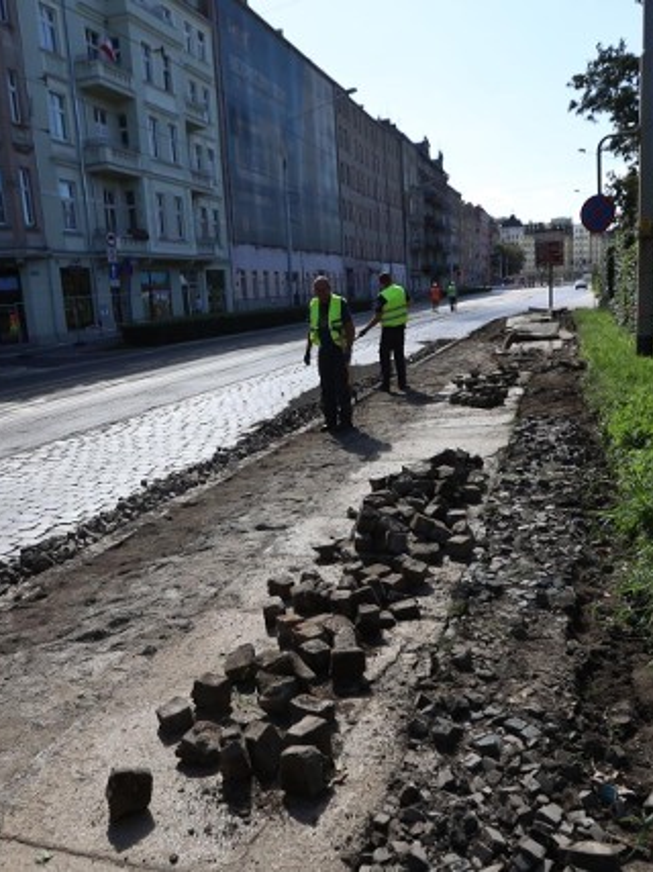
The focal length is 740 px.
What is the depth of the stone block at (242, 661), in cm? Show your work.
Endpoints: (240, 644), (240, 685)
True span ≈ 17.9 cm
Apparent span = 685 - 644 = 41 px
Depth = focal length · true span / apparent span = 740 · 17.9 / 41 = 323.1 cm
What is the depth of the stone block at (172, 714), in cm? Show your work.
Endpoints: (176, 696), (176, 736)
True span ≈ 15.9 cm
Apparent span = 736 - 696 = 40 px
Depth = focal length · true span / apparent span = 740 · 15.9 / 40 = 294.1 cm
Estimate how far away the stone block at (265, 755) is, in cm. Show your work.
Endpoints: (257, 720), (274, 781)
True span ≈ 22.7 cm
Apparent span = √((274 - 257)² + (781 - 720)²) = 63 px
Depth = focal length · true span / apparent span = 740 · 22.7 / 63 = 266.6 cm
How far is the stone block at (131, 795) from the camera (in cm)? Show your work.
Endpoints: (128, 766), (128, 820)
True span ≈ 18.0 cm
Apparent span = 820 - 766 = 54 px
Depth = focal length · true span / apparent span = 740 · 18.0 / 54 = 246.7 cm
